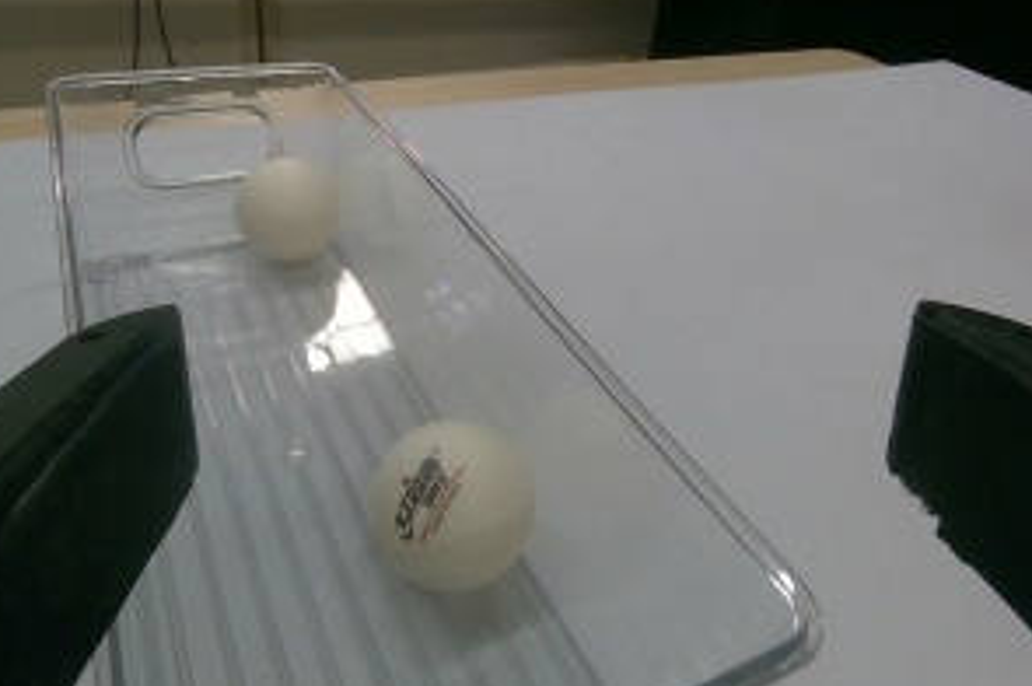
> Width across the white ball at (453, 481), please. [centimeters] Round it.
4 cm
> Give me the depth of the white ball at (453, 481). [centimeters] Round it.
17 cm
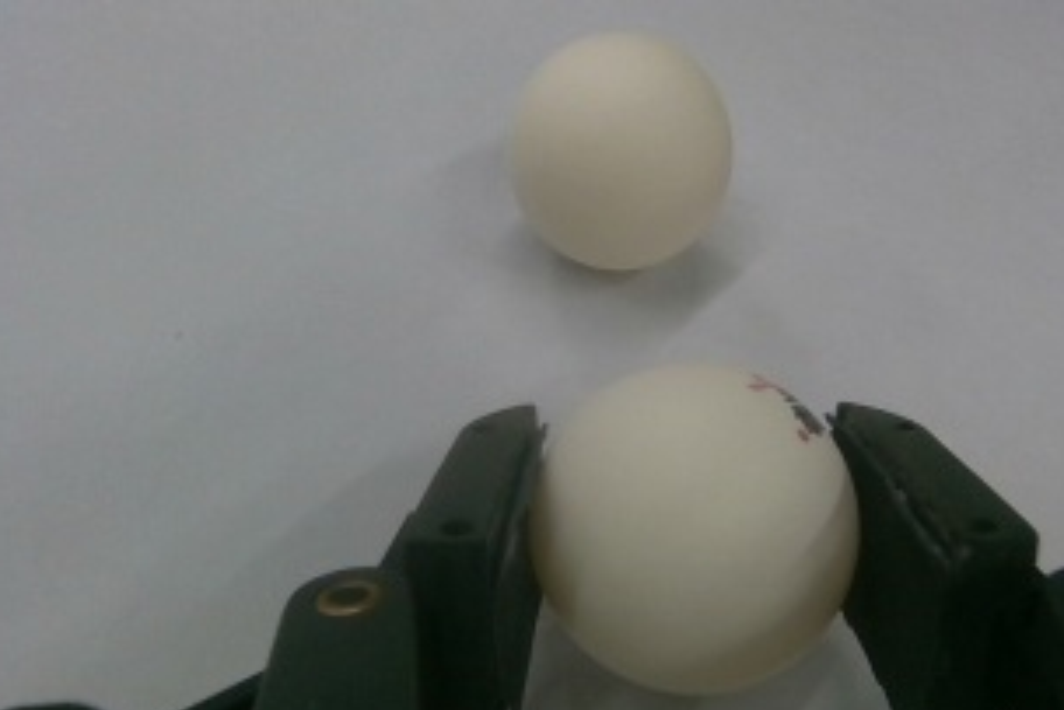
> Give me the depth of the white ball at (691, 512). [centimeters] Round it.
7 cm
